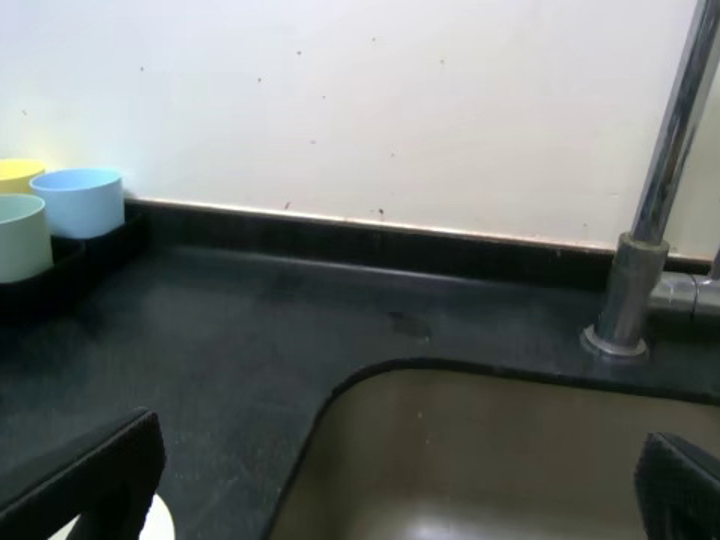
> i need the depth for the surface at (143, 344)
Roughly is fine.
39 cm
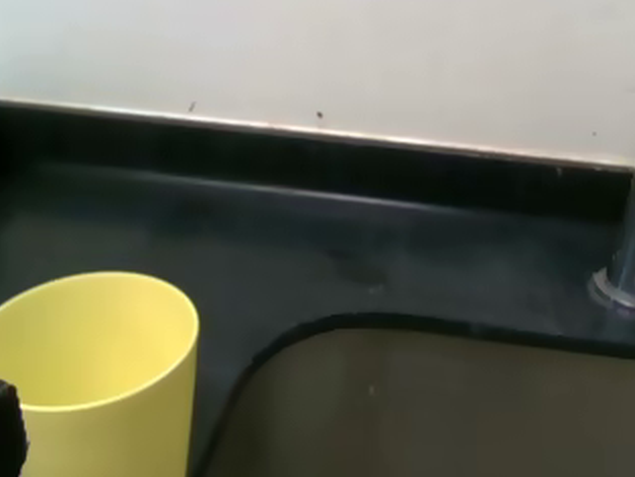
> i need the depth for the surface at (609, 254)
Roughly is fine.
44 cm
